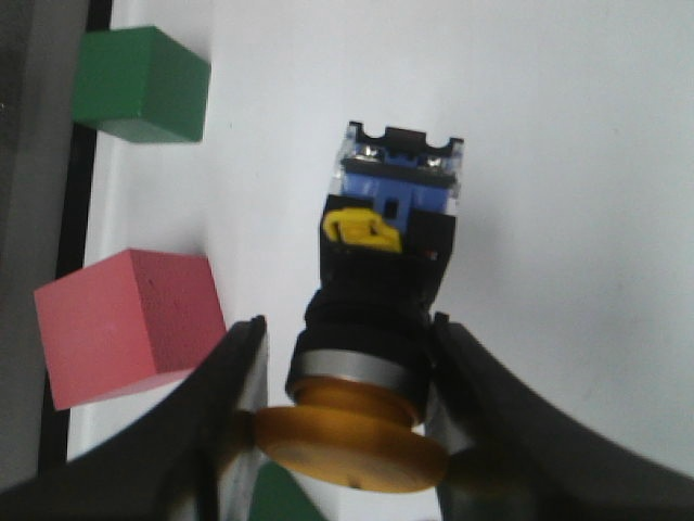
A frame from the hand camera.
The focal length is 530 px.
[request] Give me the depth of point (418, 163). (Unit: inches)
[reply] 5.2 inches
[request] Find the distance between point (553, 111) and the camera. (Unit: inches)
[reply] 9.4 inches
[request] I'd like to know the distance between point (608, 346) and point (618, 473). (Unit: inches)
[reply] 6.9 inches
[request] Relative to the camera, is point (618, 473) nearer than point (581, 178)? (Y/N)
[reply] Y
